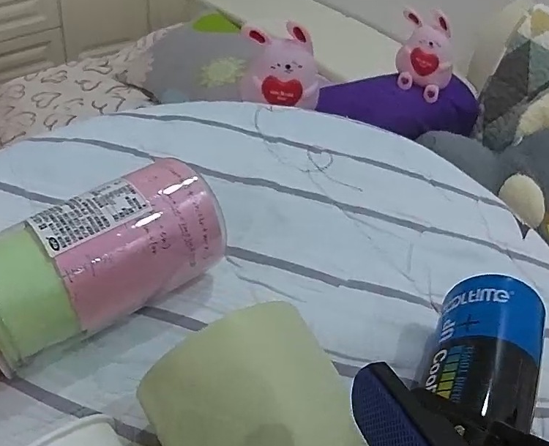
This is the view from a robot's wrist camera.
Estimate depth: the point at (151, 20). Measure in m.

1.833m

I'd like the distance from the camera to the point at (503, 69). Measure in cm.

83.2cm

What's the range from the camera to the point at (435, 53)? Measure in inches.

30.6in

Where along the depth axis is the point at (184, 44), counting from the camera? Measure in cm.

117.0cm

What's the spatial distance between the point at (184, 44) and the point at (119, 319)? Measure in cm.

110.1cm

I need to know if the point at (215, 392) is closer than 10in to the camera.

Yes

